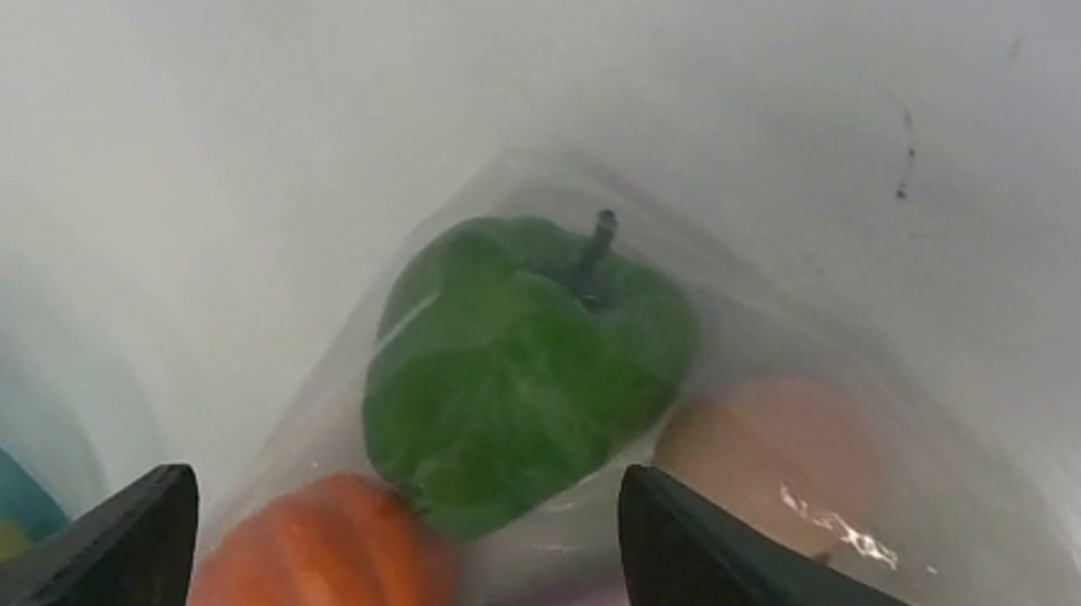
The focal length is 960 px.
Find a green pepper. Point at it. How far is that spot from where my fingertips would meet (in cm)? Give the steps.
Where the fingertips would meet: pixel (404, 489), depth ≈ 14.9 cm
Green pepper: pixel (534, 348), depth ≈ 22.8 cm
Ahead = object depth - fingertip depth = 22.8 - 14.9 = 7.9 cm
Right of the fingertips ≈ 3.0 cm
Down from the fingertips ≈ -2.3 cm
Straight-line distance = sqrt(ahead^2 + right^2 + down^2) = sqrt(7.9^2 + 3.0^2 + (-2.3)^2) = 8.8 cm
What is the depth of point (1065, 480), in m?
0.232
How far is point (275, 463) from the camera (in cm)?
35.9
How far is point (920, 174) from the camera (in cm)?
25.2
